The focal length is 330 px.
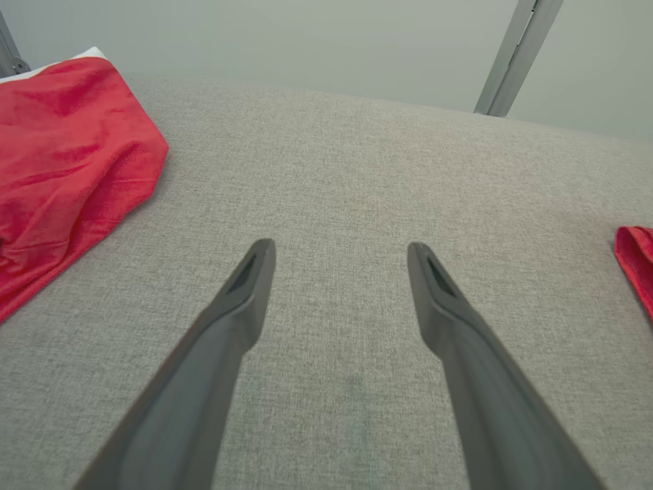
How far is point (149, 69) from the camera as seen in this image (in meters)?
0.649

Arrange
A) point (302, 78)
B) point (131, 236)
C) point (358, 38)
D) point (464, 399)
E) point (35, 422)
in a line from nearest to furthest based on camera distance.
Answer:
1. point (464, 399)
2. point (35, 422)
3. point (131, 236)
4. point (358, 38)
5. point (302, 78)

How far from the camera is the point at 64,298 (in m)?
0.166

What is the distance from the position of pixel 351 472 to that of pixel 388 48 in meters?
0.657

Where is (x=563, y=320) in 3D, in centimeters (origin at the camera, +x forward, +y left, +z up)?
(18.1, -13.2, -4.2)

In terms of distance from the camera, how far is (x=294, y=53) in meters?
0.613

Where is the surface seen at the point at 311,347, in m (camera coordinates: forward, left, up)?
(0.162, 0.007, -0.049)

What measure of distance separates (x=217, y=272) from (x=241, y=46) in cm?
58.6

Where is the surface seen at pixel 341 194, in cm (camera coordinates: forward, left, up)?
(23.4, -1.1, 3.6)

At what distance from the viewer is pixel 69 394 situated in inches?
5.53

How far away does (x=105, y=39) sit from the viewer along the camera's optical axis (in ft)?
2.013

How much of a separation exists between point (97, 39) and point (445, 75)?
679 millimetres

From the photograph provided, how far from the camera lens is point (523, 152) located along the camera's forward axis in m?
0.306

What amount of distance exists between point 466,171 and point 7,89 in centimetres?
32.6

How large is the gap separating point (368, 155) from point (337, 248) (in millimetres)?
107

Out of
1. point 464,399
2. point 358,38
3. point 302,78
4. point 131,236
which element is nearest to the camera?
point 464,399

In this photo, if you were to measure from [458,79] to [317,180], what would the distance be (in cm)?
54.0

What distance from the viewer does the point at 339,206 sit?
0.739ft

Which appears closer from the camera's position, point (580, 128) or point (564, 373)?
point (564, 373)

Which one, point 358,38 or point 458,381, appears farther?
point 358,38

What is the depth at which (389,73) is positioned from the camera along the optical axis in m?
0.626

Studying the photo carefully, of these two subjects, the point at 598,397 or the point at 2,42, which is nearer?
the point at 598,397

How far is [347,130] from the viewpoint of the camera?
0.299 metres
